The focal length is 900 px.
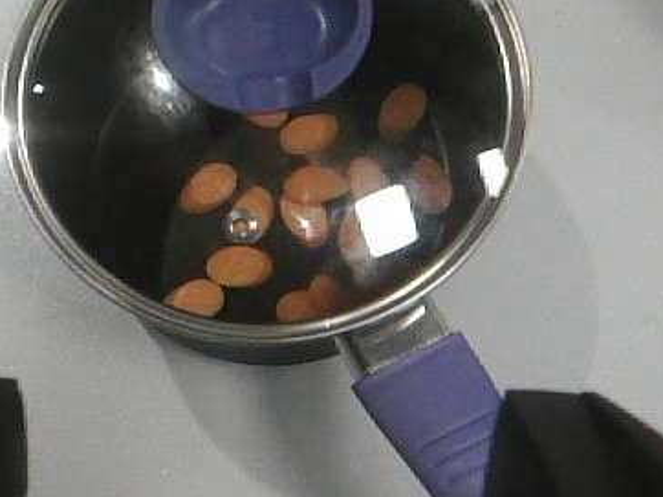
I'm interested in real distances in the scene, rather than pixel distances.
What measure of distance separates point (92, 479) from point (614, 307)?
0.218 meters

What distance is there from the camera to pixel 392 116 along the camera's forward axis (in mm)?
382

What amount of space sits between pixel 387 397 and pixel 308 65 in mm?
104

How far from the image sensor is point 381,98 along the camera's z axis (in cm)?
38.5

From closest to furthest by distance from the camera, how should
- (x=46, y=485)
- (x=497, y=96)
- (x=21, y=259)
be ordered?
(x=497, y=96)
(x=46, y=485)
(x=21, y=259)

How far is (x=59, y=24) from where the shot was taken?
1.009 ft

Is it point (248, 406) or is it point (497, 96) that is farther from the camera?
point (248, 406)

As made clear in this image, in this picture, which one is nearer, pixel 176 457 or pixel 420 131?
pixel 176 457

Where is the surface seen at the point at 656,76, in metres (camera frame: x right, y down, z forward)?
(0.139, -0.074, 0.401)

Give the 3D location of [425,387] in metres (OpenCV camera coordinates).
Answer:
(0.029, 0.042, 0.277)

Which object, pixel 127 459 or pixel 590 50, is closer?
pixel 127 459

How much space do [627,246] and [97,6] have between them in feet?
0.755

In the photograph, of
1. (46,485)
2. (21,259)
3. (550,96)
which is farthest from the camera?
(550,96)

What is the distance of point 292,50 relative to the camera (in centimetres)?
25.2

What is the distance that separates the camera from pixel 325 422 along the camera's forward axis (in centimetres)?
35.5

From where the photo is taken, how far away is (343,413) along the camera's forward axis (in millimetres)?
356

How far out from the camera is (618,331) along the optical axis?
36.9cm

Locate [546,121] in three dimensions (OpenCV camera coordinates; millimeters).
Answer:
(92, -54, 393)

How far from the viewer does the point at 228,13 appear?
0.253 meters

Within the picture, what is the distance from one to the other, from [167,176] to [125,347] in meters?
0.072

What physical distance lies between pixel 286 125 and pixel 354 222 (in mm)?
51

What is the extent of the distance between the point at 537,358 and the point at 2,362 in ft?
0.704

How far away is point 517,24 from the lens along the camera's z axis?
11.95 inches
